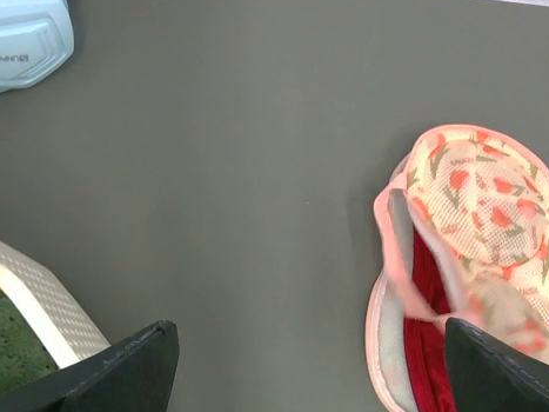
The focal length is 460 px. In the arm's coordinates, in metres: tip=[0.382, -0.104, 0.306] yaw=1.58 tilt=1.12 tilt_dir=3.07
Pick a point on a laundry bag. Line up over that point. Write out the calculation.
Laundry bag: pixel (468, 206)
Where the gripper would land: (262, 364)
Error right in the picture ≈ 0.186 m
Error up in the picture ≈ 0.144 m
Picture right, in the arm's axes = (cos(yaw), sin(yaw)) = (cos(1.58), sin(1.58)) = (-0.009, 1.000)
Picture up, in the arm's axes = (-sin(yaw), cos(yaw)) = (-1.000, -0.009)
Move = error right · picture right + error up · picture up = 0.186 · (-0.009, 1.000) + 0.144 · (-1.000, -0.009) = (-0.146, 0.185) m
Goal = tip + move = (0.382, -0.104) + (-0.146, 0.185) = (0.236, 0.081) m
Length of the move = √((-0.146)² + 0.185²) = 0.236 m
Lined up to begin with (within 0.02 m)? 0.236 ≥ 0.02, so no
